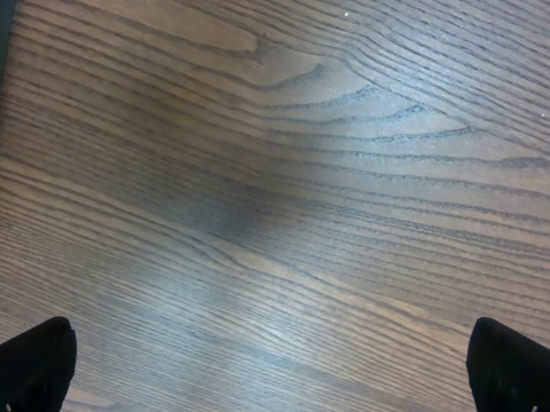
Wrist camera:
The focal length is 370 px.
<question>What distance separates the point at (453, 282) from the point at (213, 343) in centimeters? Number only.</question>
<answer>17.1</answer>
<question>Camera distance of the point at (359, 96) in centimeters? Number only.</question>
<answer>21.5</answer>
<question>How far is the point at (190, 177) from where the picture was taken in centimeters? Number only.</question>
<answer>23.1</answer>
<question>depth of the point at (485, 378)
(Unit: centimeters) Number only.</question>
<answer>8.6</answer>
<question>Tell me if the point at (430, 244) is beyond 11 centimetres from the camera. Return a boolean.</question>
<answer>true</answer>
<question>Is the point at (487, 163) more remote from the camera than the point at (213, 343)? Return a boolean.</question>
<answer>false</answer>
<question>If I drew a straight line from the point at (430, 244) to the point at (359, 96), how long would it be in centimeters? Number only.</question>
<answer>10.5</answer>
